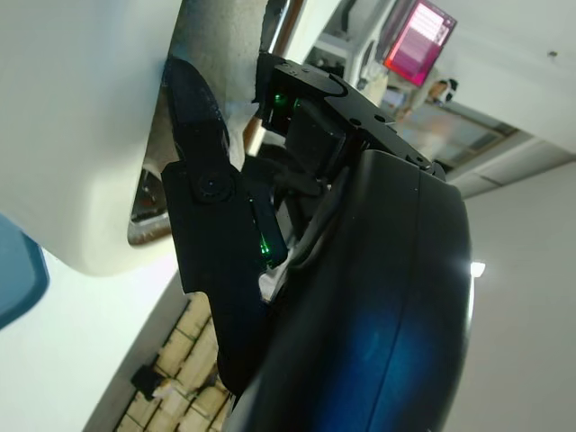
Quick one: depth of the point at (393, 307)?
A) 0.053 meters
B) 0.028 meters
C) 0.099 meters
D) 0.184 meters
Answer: A
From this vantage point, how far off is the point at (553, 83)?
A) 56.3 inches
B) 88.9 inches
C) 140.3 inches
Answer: B
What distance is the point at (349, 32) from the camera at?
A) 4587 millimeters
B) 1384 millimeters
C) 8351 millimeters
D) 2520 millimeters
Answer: D
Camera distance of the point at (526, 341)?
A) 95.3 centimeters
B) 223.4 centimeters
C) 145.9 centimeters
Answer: B
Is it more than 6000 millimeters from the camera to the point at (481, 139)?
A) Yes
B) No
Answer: B
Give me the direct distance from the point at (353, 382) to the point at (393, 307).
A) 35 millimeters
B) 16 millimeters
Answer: B
